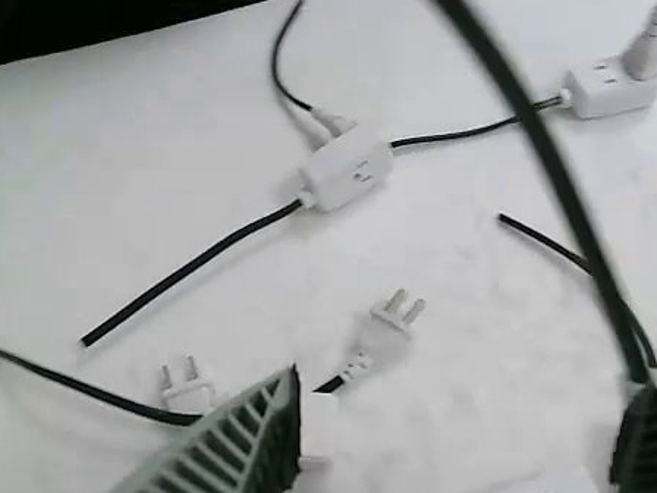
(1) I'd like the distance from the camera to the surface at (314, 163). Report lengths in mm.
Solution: about 319 mm
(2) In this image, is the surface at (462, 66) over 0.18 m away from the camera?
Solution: yes
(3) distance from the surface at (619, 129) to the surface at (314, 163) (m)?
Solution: about 0.159 m
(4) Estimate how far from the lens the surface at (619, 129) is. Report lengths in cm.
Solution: about 34.6 cm
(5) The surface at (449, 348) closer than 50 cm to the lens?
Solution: yes
